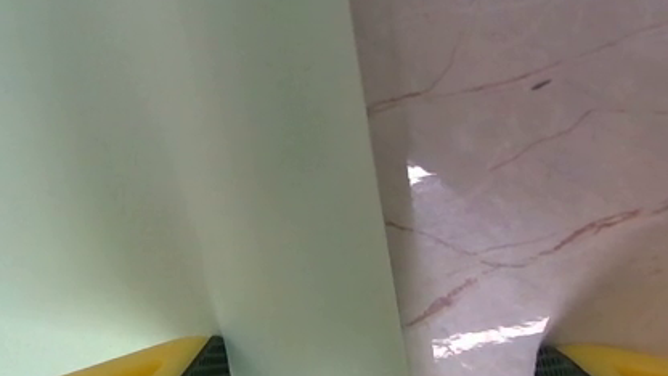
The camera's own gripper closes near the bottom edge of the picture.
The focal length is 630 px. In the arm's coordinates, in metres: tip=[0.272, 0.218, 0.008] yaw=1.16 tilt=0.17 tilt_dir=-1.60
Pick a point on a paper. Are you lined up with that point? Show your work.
Paper: pixel (114, 61)
Spot straight below the gripper: (387, 367)
Offset right in the picture ≈ -0.031 m
Offset up in the picture ≈ 0.048 m
Picture right, in the arm's axes = (cos(yaw), sin(yaw)) = (cos(1.16), sin(1.16)) = (0.399, 0.917)
Picture up, in the arm's axes = (-sin(yaw), cos(yaw)) = (-0.917, 0.399)
Move = offset right * picture right + offset up * picture up = -0.031 * (0.399, 0.917) + 0.048 * (-0.917, 0.399) = (-0.056, -0.009) m
Goal = tip + move = (0.272, 0.218) + (-0.056, -0.009) = (0.216, 0.209) m
Length of the move = sqrt((-0.056)^2 + (-0.009)^2) = 0.057 m
Lined up (within 0.02 m)? 0.057 >= 0.02, so no
